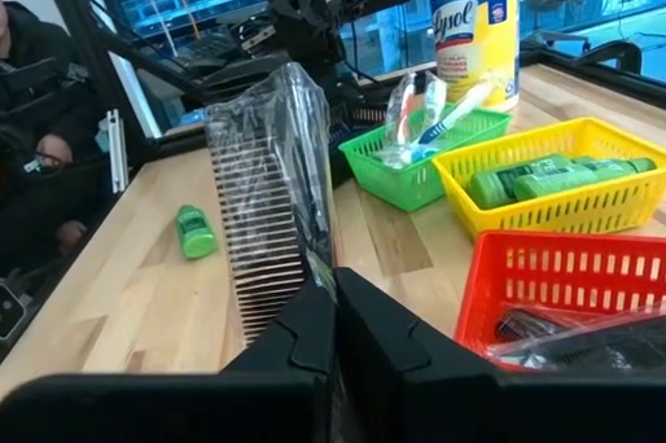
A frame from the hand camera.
Q1. If one arm comes in from the left edge of the photo and another from the right, which arm is nearer to the green bottle at (x=200, y=244), right or left?
A1. left

Q2. Where would you grab the green bottle at (x=200, y=244), its right or left side, to pull it in toward the middle of the image?
A2. right

